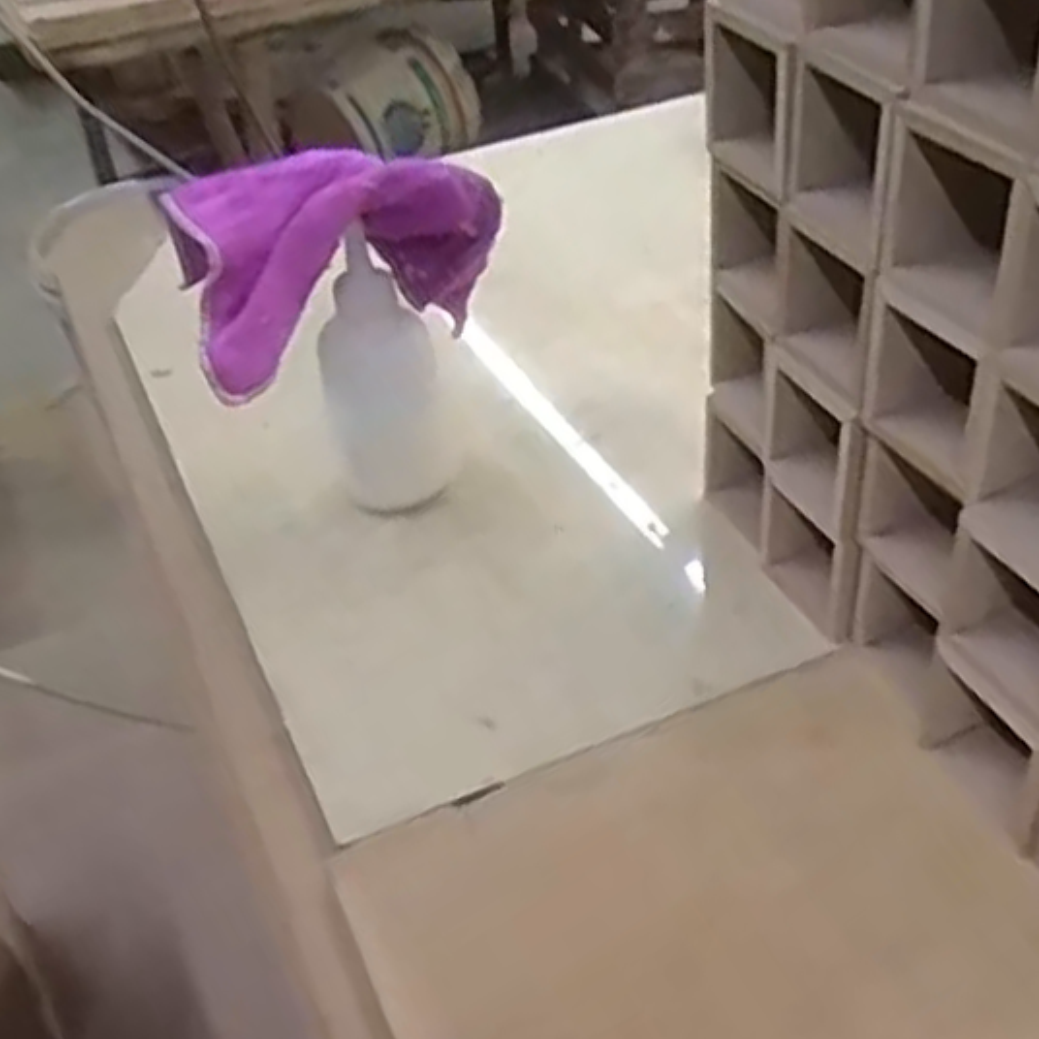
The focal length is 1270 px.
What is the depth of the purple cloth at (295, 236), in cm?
57.5
